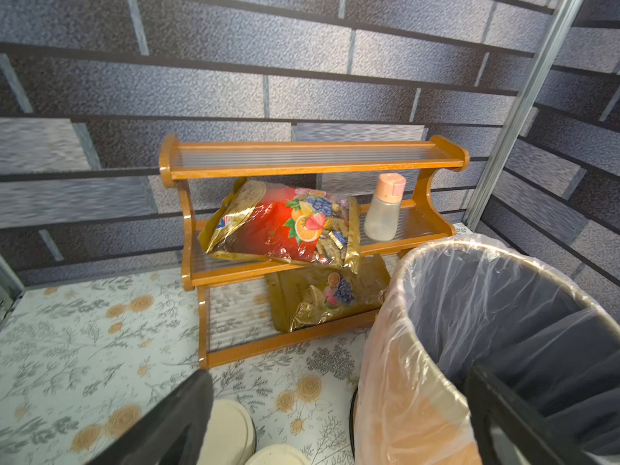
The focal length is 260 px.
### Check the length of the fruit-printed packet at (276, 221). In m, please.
approx. 0.237 m

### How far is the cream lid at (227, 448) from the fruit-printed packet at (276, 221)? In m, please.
approx. 0.264 m

